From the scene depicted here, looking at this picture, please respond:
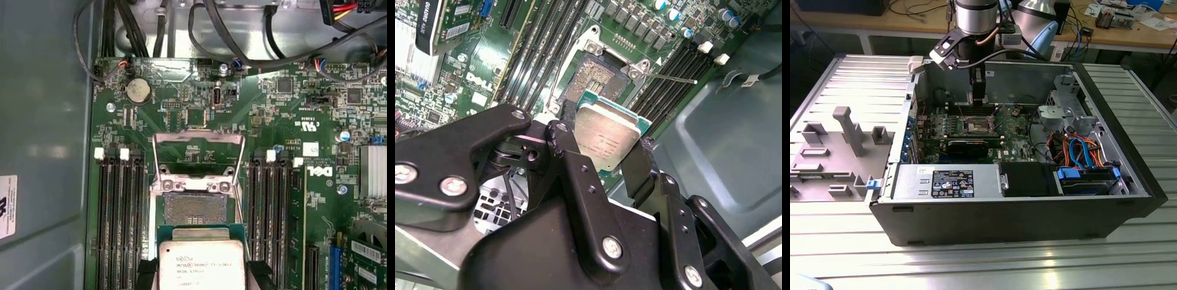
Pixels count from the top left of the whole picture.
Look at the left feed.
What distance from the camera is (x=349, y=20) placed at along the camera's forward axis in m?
0.261

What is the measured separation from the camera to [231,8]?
0.907 ft

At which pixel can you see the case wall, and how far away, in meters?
[31,157], 0.167 meters

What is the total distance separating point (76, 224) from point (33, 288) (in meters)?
0.065

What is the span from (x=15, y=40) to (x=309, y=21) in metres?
0.239

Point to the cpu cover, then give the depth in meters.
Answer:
(197, 134), 0.256 meters

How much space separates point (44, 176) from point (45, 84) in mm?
56

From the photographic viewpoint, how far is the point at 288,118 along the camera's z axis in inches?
10.13

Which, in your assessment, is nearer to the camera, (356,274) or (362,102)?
(356,274)

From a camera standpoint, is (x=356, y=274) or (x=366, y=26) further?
(x=366, y=26)

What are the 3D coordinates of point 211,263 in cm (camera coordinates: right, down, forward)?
(0.8, 5.5, 14.0)

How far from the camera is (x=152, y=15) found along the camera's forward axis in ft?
0.925

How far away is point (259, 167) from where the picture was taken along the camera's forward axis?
0.249m

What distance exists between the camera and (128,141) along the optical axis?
25.7 centimetres

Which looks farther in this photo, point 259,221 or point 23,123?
point 259,221

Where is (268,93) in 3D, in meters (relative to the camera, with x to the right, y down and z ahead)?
(0.063, -0.043, 0.259)

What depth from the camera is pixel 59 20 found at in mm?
197

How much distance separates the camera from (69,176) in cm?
22.1

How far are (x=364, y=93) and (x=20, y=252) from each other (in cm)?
27.6
